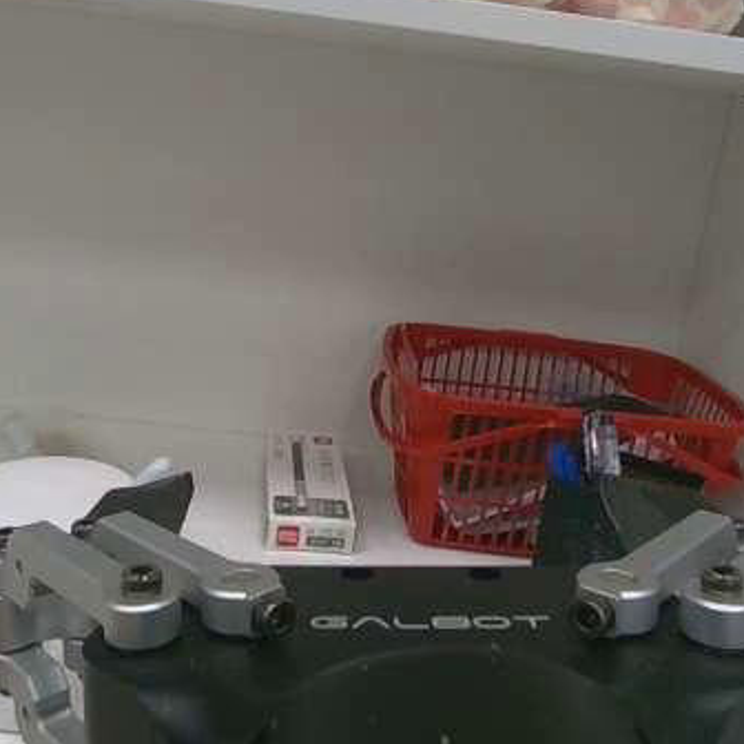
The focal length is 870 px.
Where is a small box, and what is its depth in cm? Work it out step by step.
Location: (306, 494)
Edge pixels: (266, 492), (350, 492)
Size in pixels = 350 - 266 = 84 px
Actual size: about 5.6 cm
Distance = focal length * actual size / size in pixels = 870 * 5.6 / 84 = 58.0 cm
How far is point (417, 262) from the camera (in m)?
0.678
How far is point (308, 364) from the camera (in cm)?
69.3
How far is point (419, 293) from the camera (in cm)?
68.4
